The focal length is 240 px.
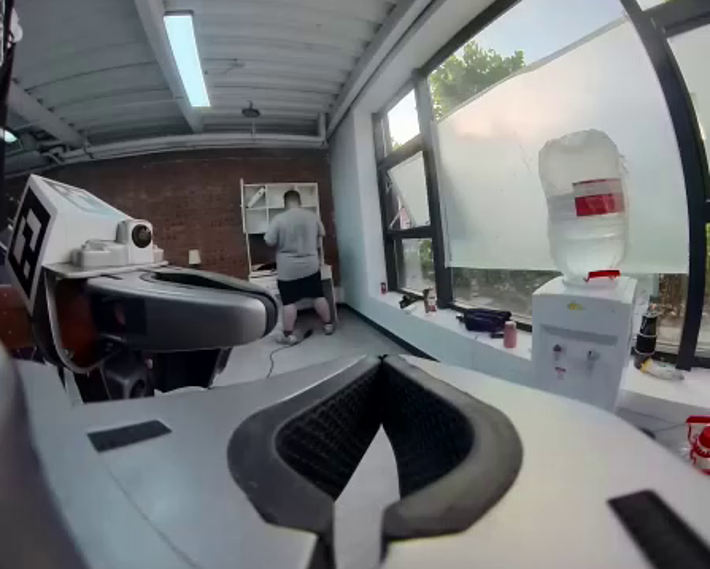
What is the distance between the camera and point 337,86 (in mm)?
2269

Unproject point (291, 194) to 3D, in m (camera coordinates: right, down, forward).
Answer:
(-0.693, -0.936, 2.424)

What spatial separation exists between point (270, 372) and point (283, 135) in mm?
2872

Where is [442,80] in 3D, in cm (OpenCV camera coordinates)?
(71.7, -170.8, 150.0)

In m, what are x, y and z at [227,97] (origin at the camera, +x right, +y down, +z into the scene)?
(-1.575, -2.109, 2.173)

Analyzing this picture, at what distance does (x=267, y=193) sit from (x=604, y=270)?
3.371 m

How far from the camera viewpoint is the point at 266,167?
310.9 centimetres

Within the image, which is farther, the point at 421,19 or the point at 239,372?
the point at 239,372

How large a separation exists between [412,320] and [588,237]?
1614 millimetres

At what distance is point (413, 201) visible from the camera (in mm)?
2307

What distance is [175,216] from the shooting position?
112.94 inches

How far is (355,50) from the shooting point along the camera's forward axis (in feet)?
5.442

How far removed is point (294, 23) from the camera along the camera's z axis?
1.256m

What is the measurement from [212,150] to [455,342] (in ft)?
12.180

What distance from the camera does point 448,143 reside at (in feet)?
5.389

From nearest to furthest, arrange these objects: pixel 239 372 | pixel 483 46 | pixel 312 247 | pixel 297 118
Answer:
pixel 483 46 < pixel 239 372 < pixel 312 247 < pixel 297 118

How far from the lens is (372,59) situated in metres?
1.609

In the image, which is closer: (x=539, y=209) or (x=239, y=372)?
(x=539, y=209)

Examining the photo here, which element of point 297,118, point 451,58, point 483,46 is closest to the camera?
point 483,46

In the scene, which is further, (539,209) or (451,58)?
(451,58)

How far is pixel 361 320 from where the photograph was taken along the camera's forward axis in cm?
316.8

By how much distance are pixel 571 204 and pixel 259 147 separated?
364.8cm

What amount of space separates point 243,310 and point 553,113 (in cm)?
161.5
